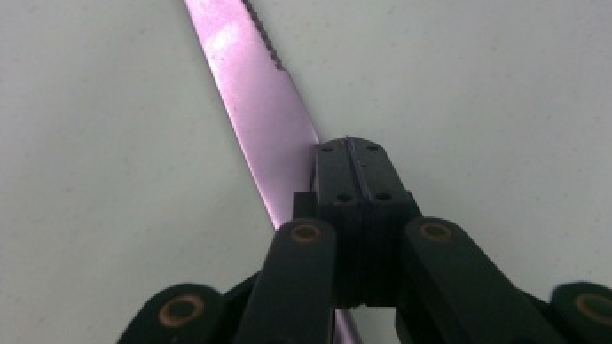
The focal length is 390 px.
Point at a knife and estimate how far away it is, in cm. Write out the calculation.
Location: (242, 64)
Endpoints: (215, 80), (277, 55)
Size in the image = sqrt((277 - 215)^2 + (80 - 55)^2) = 67 px
Real size ≈ 2.0 cm
Distance from the camera = focal length * real size / size in the image = 390 * 2.0 / 67 = 11.6 cm
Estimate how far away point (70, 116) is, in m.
0.112
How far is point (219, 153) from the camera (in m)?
0.114
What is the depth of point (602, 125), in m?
0.122
